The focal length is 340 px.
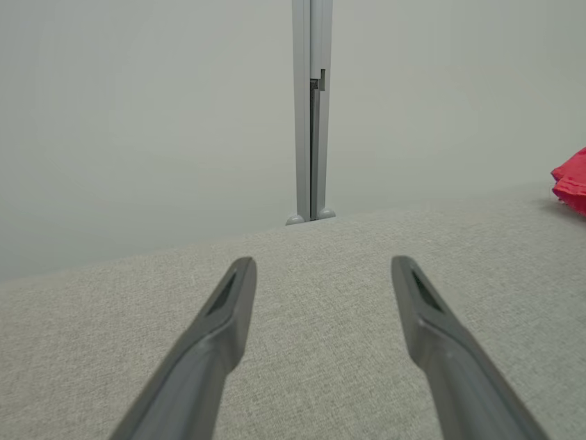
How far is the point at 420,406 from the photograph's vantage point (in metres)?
0.163

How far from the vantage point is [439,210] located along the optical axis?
380mm

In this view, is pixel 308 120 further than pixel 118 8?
Yes

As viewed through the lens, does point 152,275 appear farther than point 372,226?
No

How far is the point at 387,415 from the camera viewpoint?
161 millimetres

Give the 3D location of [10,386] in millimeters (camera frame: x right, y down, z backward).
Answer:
(-157, 92, -200)

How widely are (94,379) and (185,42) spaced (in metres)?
0.442

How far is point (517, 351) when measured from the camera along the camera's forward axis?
0.187 meters

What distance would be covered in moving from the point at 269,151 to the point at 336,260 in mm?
353

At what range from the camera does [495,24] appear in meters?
0.638

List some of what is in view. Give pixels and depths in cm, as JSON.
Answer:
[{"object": "vertical post", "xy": [311, 101], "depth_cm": 60.6}]

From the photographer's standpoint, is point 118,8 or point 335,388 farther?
point 118,8

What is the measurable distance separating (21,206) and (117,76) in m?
0.221

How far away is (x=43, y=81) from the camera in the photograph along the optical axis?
44.7cm

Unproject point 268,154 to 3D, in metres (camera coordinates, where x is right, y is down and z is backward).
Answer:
(-0.042, -0.112, -0.597)

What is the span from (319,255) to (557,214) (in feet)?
0.964

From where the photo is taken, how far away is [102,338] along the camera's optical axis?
9.01 inches

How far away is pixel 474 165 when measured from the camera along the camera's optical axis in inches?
30.65
